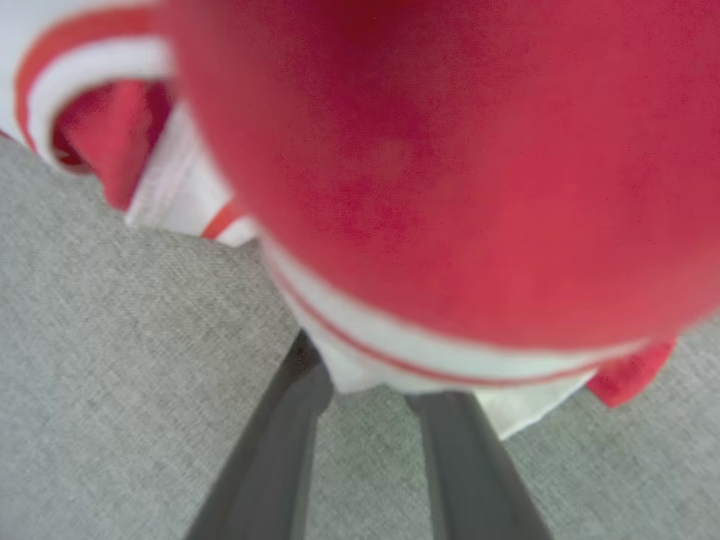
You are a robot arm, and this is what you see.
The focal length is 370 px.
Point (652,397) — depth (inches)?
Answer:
3.8 inches
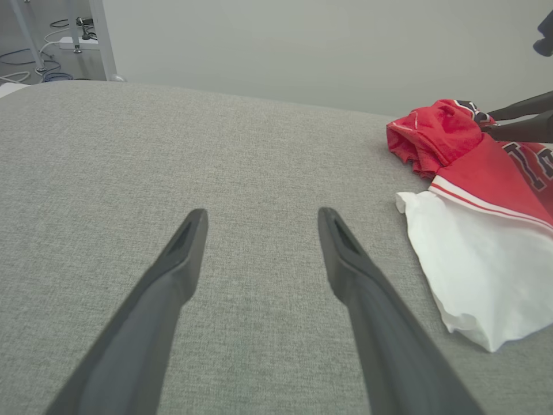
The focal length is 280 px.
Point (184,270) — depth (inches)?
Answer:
3.0 inches
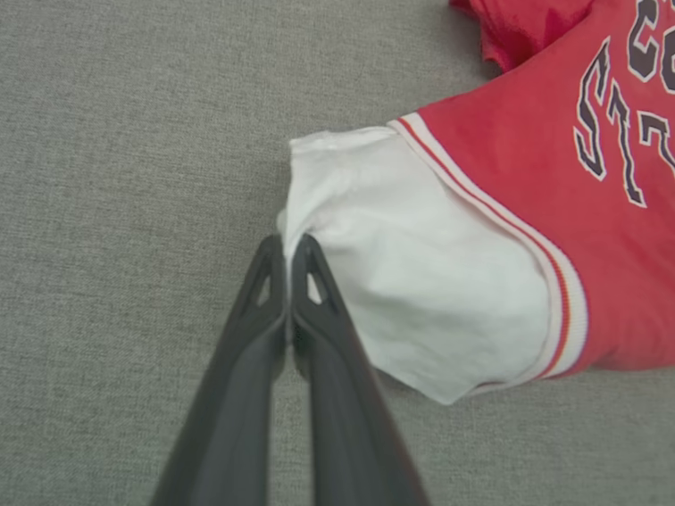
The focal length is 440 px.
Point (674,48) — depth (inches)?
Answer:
11.0 inches
